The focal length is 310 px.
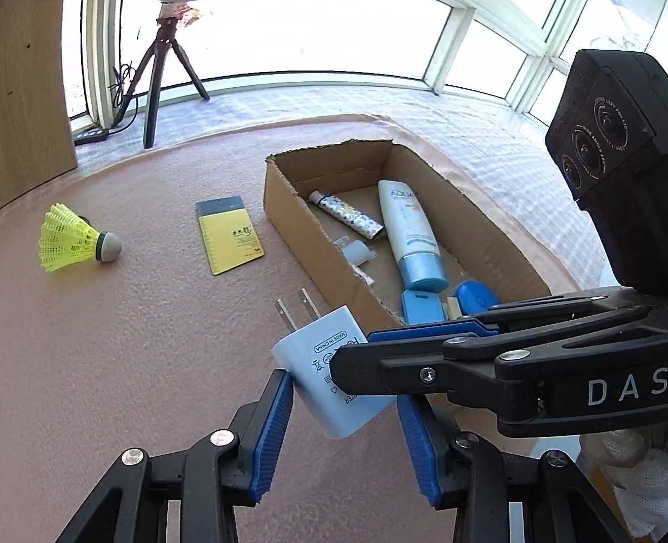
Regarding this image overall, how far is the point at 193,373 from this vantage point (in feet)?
0.64

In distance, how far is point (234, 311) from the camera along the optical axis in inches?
9.27

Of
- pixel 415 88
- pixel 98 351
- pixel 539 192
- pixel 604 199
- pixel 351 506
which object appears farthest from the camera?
pixel 415 88

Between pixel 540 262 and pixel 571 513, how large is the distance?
1.393 feet

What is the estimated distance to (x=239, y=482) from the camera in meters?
0.06

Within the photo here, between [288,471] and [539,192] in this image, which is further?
[539,192]

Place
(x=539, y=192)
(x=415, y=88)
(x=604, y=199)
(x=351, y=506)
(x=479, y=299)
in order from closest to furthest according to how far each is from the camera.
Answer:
(x=604, y=199) → (x=351, y=506) → (x=479, y=299) → (x=539, y=192) → (x=415, y=88)

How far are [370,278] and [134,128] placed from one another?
1.480ft

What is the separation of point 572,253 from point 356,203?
0.41 metres

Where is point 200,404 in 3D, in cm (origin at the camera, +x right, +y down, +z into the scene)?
(-9.2, 8.9, 18.4)

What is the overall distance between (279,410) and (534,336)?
80mm

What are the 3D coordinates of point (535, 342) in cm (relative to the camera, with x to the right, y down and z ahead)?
(5.4, 1.8, 6.9)

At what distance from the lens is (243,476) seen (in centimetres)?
6.3

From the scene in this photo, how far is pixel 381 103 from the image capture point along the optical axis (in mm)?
635

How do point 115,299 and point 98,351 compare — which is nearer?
point 98,351

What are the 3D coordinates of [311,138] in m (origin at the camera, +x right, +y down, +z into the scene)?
(-0.035, -0.199, 0.436)

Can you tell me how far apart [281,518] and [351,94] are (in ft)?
2.45

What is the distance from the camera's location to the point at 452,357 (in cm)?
7.8

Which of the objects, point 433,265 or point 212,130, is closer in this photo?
point 433,265

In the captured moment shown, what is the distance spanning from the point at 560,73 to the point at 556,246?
1.30 meters

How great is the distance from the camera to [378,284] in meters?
0.28

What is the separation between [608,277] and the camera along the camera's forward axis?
17.29 inches

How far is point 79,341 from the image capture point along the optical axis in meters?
0.18
